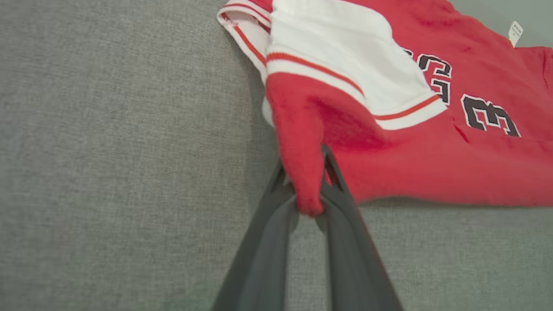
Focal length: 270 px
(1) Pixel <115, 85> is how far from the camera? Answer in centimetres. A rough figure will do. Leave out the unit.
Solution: 15
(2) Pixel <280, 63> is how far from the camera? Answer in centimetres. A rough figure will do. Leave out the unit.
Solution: 13
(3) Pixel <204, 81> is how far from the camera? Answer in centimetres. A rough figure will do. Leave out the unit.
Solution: 16
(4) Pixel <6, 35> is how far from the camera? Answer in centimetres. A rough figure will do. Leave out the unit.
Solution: 14
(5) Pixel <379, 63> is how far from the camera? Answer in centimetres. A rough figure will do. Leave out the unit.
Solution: 19
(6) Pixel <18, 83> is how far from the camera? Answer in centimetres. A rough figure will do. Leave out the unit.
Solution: 14
